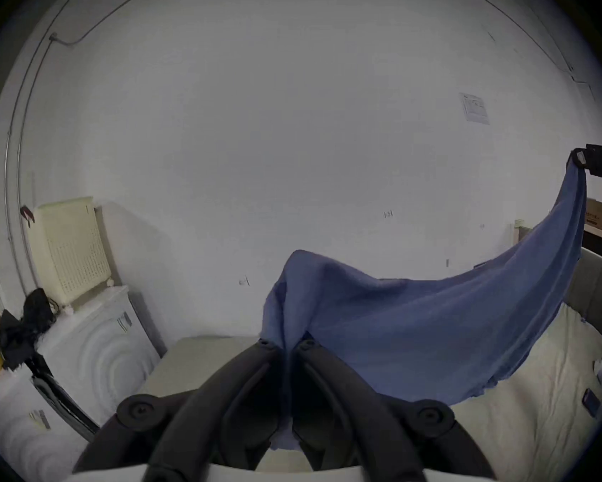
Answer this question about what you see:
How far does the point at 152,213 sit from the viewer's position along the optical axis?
0.75 m

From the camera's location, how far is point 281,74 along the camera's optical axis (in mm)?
633

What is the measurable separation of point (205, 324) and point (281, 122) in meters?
0.98

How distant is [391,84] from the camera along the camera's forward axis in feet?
2.13

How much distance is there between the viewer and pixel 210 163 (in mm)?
712

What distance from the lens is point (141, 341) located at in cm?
71.4

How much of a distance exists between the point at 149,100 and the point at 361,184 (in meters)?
1.04

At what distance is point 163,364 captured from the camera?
0.64 meters

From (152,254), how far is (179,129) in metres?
0.59

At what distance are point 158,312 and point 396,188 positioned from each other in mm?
1312

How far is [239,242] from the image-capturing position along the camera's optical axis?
794 millimetres

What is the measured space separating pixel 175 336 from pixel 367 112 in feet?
4.76

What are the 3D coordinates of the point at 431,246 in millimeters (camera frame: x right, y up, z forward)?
(612, -21, 824)

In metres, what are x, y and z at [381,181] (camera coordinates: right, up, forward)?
(0.325, 0.239, 0.752)

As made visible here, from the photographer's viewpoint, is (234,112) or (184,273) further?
(184,273)

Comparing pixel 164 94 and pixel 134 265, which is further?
pixel 134 265

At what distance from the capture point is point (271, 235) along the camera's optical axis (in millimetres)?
790

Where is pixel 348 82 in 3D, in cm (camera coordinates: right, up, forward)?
(20.2, 64.7, 64.9)

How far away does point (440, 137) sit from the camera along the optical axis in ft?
2.32

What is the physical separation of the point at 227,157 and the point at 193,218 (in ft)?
0.95

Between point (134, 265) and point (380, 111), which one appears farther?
point (134, 265)
